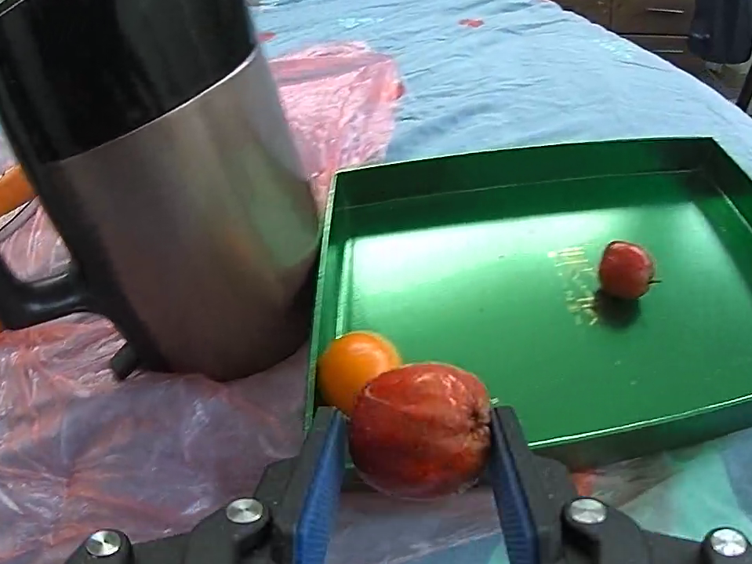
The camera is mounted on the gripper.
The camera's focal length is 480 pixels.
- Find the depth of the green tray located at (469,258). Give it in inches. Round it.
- Measured from the camera, the green tray located at (469,258) is 12 in away.
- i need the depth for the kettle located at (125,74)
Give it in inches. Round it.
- The kettle located at (125,74) lies at roughly 6 in from the camera.
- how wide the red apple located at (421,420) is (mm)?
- A grasp on the red apple located at (421,420) requires a jaw opening of about 33 mm.
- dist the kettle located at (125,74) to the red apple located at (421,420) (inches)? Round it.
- In the real scene, the kettle located at (125,74) and the red apple located at (421,420) are separated by 6 in, point to point.
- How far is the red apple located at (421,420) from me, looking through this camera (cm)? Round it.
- Measured from the camera, the red apple located at (421,420) is 10 cm away.
